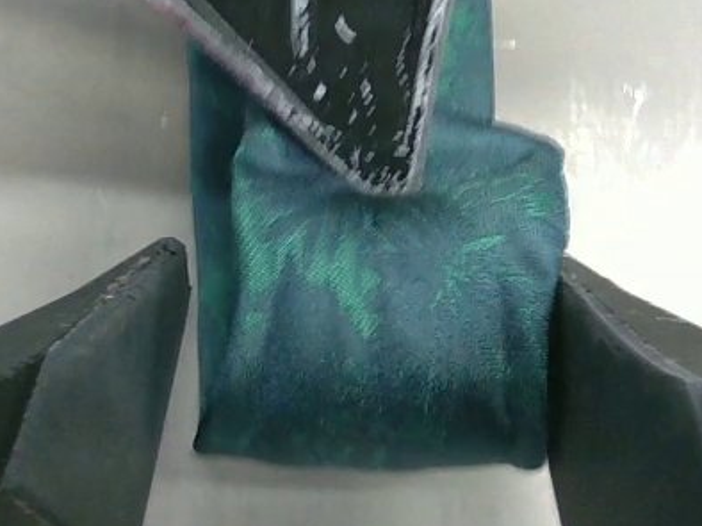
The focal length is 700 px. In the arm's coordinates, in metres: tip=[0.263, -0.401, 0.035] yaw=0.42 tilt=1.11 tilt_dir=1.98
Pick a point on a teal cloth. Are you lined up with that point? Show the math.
Teal cloth: at (373, 328)
Going straight down, the gripper lands at: (348, 254)
Gap right in the picture: about 0.004 m
Gap up in the picture: about -0.016 m
Picture right, in the arm's axes = (cos(yaw), sin(yaw)) = (cos(0.42), sin(0.42)) = (0.913, 0.408)
Picture up, in the arm's axes = (-sin(yaw), cos(yaw)) = (-0.408, 0.913)
Move = gap right * picture right + gap up * picture up = 0.004 * (0.913, 0.408) + (-0.016) * (-0.408, 0.913) = (0.010, -0.013) m
Target = tip + move = (0.263, -0.401) + (0.010, -0.013) = (0.273, -0.414) m
Distance to move = sqrt(0.010^2 + (-0.013)^2) = 0.016 m
Lined up (within 0.02 m)? 0.016 < 0.02, so yes
